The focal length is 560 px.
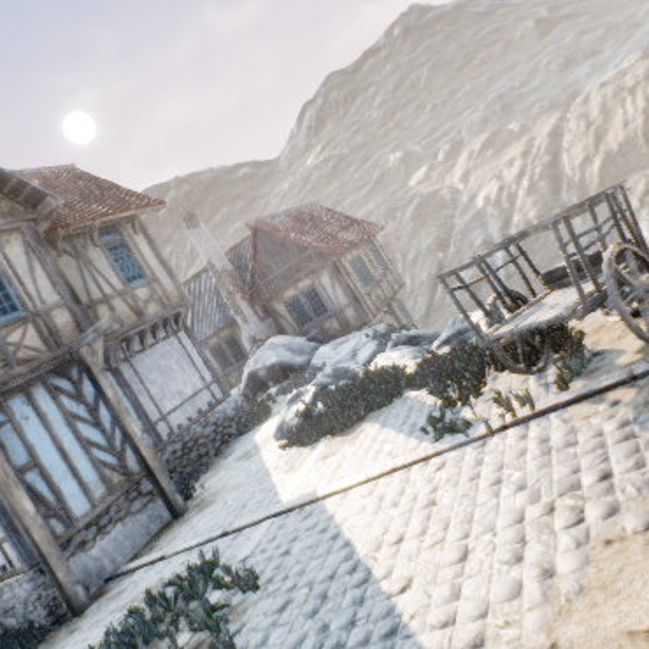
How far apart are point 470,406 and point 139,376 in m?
9.66

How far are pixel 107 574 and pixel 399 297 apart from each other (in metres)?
19.6

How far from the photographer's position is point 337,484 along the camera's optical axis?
7.93 meters

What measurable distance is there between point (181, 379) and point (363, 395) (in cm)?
651

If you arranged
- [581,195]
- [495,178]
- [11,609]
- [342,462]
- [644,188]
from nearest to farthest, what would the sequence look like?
[342,462] → [11,609] → [644,188] → [581,195] → [495,178]

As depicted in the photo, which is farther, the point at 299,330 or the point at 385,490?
the point at 299,330

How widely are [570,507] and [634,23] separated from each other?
8272 centimetres

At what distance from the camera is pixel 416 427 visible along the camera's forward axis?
27.9ft

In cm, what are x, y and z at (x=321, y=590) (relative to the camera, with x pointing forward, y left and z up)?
(570, 5, -259)

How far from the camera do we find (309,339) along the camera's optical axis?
72.1ft

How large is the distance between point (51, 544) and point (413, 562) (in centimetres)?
666

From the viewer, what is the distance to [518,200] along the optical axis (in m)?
51.0

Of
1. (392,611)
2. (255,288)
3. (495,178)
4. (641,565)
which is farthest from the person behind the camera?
(495,178)

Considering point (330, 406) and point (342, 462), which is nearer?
point (342, 462)

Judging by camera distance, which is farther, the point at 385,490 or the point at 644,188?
the point at 644,188

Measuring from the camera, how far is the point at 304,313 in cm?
2377

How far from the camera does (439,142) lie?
7780cm

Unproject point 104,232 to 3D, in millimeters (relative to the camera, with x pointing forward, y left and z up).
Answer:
(14766, 6036, 2534)

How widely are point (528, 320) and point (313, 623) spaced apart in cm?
405

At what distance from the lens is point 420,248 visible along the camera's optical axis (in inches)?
2225

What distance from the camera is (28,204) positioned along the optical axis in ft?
38.6

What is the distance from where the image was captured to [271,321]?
2416 centimetres

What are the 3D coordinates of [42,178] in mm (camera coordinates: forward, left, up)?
(15794, 8376, 4363)
